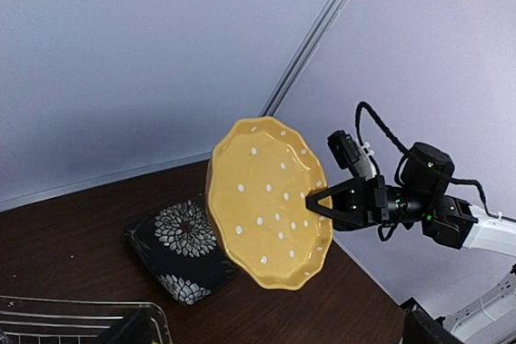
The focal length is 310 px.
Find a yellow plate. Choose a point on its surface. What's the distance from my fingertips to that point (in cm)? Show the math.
Where the fingertips would meet: pixel (277, 332), depth: about 9.3 cm
Yellow plate: pixel (262, 172), depth: about 33.9 cm
Forward = object depth - fingertip depth = 33.9 - 9.3 = 24.6 cm
Right of the fingertips: about -1.3 cm
Down from the fingertips: about -5.4 cm
Total distance = sqrt(forward^2 + right^2 + down^2) = sqrt(24.6^2 + (-1.3)^2 + (-5.4)^2) = 25.2 cm
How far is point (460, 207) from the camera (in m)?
0.418
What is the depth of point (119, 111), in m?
0.528
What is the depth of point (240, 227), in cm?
29.5
